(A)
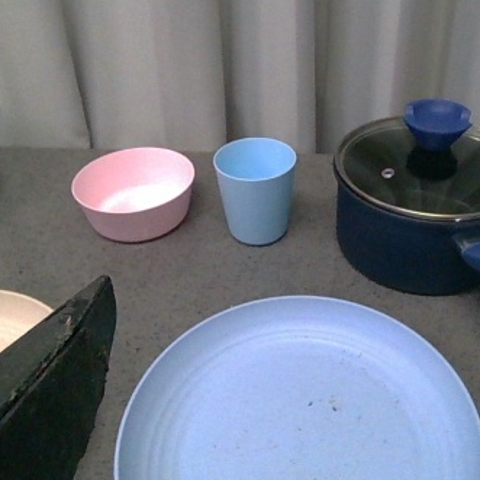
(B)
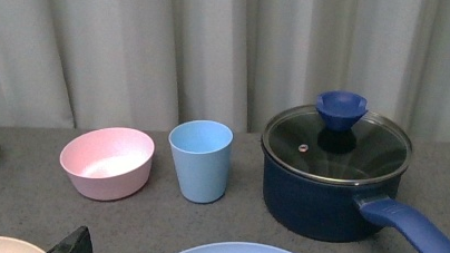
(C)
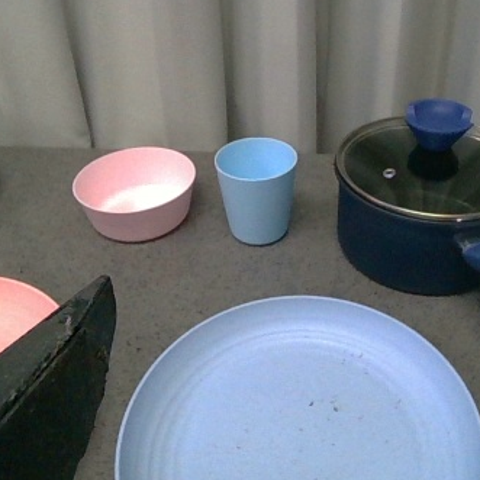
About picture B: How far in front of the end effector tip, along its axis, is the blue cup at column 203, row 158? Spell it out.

three hundred fifty-nine millimetres

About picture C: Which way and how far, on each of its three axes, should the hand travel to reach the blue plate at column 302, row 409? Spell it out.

left: two millimetres, down: two hundred seventy-seven millimetres and forward: one hundred eighty-two millimetres

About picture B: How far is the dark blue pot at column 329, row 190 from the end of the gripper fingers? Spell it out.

three hundred sixty-nine millimetres

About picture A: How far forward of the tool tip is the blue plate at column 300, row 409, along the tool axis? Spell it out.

one hundred eighty-three millimetres

